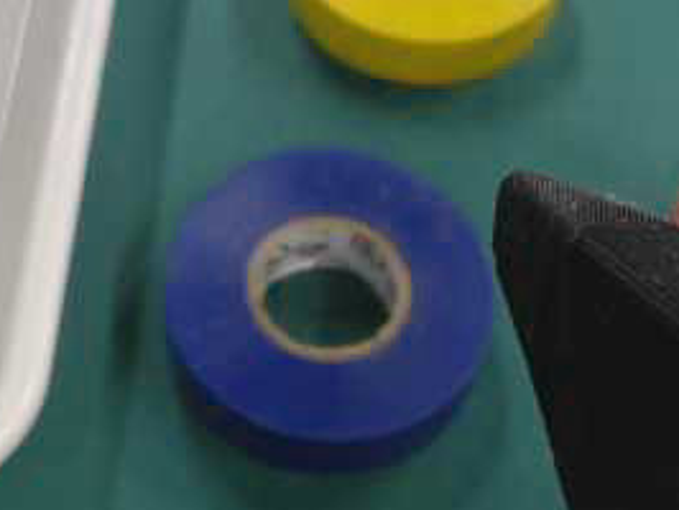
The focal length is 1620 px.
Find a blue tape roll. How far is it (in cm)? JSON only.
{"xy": [312, 409], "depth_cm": 35.0}
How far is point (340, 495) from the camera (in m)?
0.36
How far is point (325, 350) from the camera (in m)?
0.36
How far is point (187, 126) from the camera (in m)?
0.41
